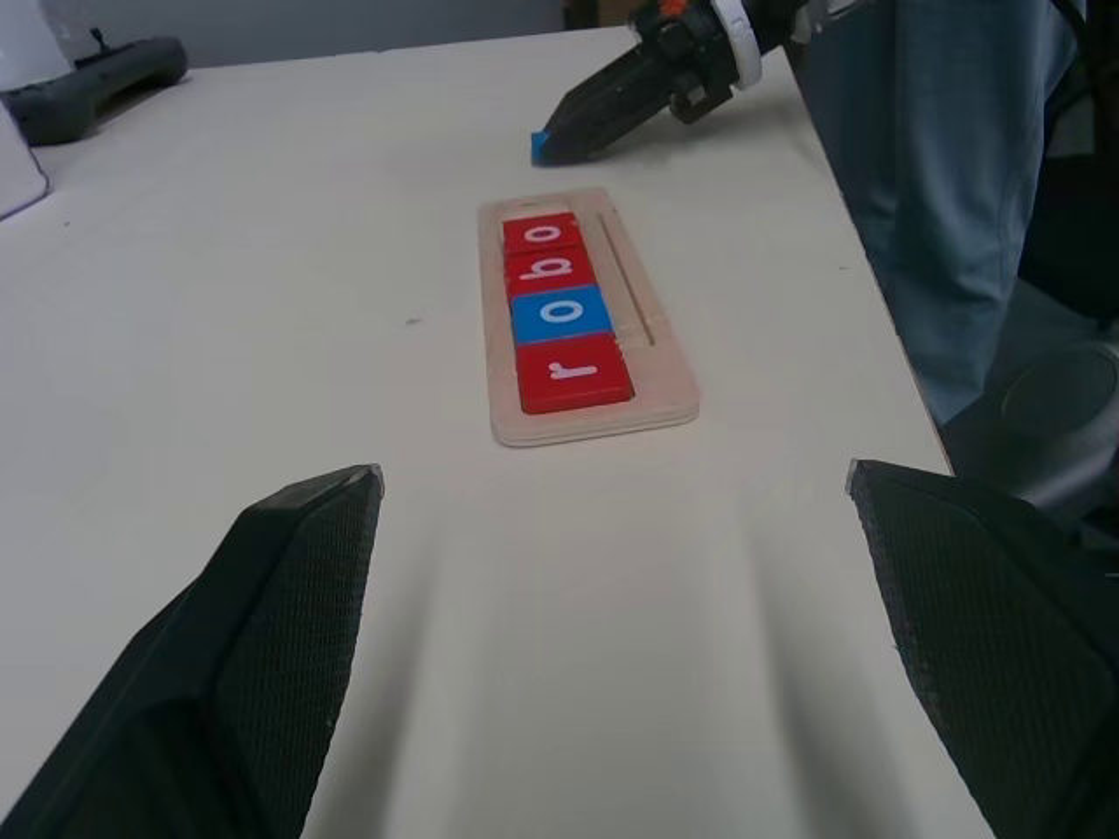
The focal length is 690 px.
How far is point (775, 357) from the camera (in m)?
0.222
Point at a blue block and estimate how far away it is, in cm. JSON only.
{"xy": [572, 313], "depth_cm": 23.9}
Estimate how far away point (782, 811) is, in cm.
12.4
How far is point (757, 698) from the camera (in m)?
0.140
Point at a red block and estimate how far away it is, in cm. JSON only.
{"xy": [572, 374], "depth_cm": 21.5}
